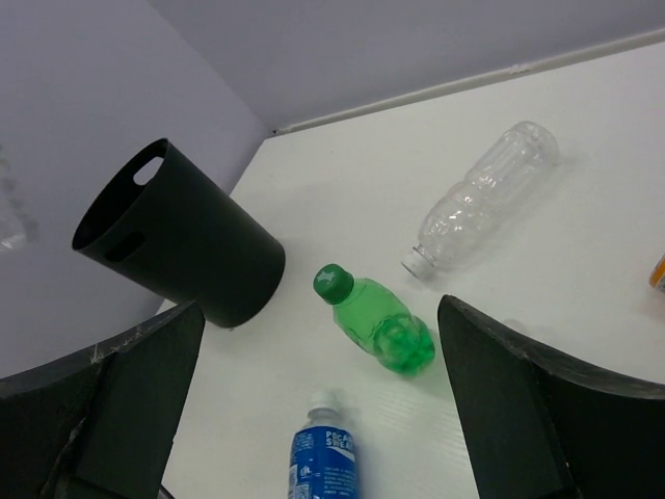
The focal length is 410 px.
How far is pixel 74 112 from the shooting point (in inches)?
29.42

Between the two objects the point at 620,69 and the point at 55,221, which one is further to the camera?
the point at 55,221

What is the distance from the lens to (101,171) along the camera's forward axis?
78.5 cm

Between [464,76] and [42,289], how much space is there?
0.830 meters

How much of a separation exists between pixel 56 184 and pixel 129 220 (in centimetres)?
36.9

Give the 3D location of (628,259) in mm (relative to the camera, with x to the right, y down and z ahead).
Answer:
(262, 6, 363)

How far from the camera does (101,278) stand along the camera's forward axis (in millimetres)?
795

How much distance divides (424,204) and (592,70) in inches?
10.69

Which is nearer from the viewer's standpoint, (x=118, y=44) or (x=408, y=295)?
(x=408, y=295)

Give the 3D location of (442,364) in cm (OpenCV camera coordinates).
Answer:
(10.8, 11.3, 41.3)

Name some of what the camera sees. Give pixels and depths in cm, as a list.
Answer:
- white table (582, 270): 38.1 cm
- green bottle (384, 323): 35.8 cm
- blue-labelled bottle (324, 457): 36.9 cm
- black bin (178, 244): 52.9 cm
- colourless plain bottle (478, 203): 43.8 cm

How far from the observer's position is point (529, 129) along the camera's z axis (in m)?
0.444

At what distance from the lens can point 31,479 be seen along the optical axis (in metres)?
0.067

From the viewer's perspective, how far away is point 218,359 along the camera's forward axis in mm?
633

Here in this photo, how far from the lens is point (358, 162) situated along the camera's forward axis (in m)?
0.710

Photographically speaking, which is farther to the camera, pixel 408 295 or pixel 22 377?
pixel 408 295

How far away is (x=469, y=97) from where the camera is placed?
0.638m

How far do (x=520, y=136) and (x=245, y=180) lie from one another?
2.123 ft
